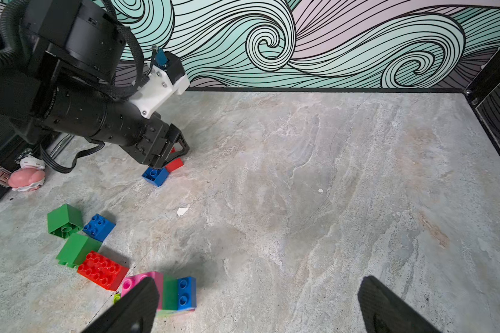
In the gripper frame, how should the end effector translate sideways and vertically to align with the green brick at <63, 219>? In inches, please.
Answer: left: 12.6 in, down: 5.2 in
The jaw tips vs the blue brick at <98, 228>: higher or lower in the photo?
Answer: lower
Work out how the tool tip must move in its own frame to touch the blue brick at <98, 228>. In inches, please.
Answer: left: 10.3 in, down: 5.7 in, forward: 7.9 in
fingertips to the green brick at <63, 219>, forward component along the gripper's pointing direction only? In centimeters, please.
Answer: 20.8 cm
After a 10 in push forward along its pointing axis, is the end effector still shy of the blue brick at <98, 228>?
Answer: no
